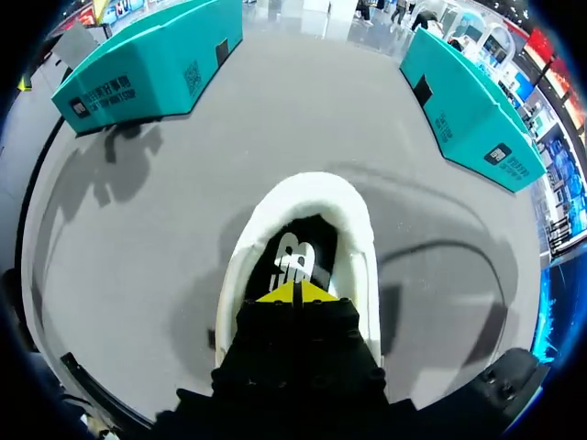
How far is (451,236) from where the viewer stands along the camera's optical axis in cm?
20.1

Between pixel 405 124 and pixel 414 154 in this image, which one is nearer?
pixel 414 154

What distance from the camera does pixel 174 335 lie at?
0.133m

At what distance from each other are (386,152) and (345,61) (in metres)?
0.251

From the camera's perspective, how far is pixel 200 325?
14.2cm

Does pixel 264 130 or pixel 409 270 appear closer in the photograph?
pixel 409 270

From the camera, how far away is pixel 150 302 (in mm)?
140

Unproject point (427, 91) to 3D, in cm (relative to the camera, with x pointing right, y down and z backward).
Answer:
(25.0, -23.1, -25.8)

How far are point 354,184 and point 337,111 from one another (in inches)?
4.70

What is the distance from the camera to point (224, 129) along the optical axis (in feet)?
0.709

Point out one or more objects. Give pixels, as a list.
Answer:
- black insole [295,257]
- shoebox [146,60]
- shoe [354,229]

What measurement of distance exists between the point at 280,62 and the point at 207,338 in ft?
1.386

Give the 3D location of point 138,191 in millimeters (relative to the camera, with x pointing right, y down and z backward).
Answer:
(-194, -25, -177)

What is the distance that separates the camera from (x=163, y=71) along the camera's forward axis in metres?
0.146

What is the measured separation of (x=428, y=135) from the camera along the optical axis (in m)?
0.262

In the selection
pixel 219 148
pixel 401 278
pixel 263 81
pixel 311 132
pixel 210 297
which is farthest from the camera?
pixel 263 81

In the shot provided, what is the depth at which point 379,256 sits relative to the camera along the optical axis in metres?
0.183

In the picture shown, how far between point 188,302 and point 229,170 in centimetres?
14.1
